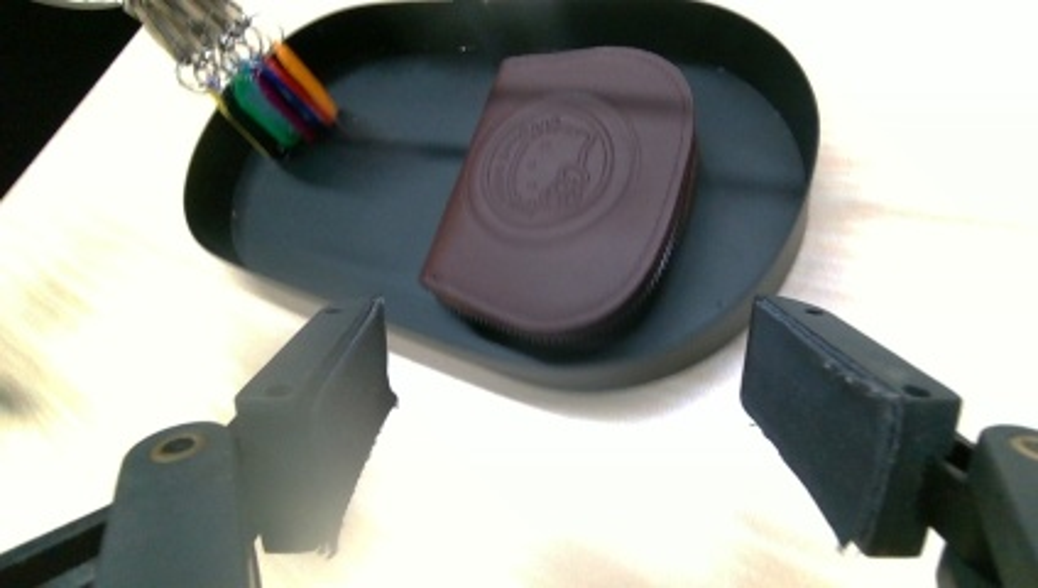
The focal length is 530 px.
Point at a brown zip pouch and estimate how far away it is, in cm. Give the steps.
Pixel: (571, 199)
Edge pixels: (518, 337), (629, 49)
Apparent size = √((629 − 518)² + (337 − 49)²) = 309 px
True size ≈ 11.0 cm
Depth = focal length × true size ÷ apparent size = 530 × 11.0 ÷ 309 = 18.9 cm
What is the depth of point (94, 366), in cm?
28.5
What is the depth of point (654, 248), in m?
0.165
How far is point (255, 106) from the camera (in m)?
0.259
